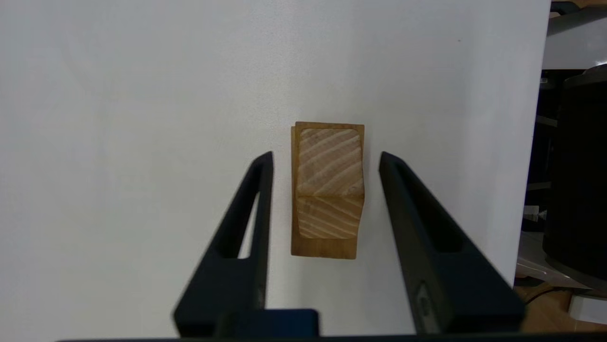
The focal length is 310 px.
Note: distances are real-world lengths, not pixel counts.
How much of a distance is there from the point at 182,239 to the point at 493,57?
7.86 inches

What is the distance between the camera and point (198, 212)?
0.586 feet

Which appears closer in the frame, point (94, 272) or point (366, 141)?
point (366, 141)

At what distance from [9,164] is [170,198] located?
0.100m

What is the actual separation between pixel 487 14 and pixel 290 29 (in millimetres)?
102

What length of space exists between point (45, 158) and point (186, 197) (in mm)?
88

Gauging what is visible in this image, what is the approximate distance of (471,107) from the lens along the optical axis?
163 millimetres

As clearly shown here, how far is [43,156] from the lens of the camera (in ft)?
0.588

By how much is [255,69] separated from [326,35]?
0.042 m

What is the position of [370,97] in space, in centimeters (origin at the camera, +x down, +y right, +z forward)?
(-4.2, 3.4, 16.5)

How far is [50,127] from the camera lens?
176 millimetres

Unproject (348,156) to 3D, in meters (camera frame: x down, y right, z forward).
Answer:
(-0.008, 0.017, 0.130)

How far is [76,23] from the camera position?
167mm

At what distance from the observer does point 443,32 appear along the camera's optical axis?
0.158m

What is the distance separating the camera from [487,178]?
0.549ft

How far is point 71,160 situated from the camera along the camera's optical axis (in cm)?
17.9

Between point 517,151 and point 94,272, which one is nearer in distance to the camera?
point 517,151

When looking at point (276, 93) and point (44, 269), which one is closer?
point (276, 93)

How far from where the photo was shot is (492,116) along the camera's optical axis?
0.534 feet

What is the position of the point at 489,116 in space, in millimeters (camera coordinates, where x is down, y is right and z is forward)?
(-32, 97, 163)

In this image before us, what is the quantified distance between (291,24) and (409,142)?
0.089m
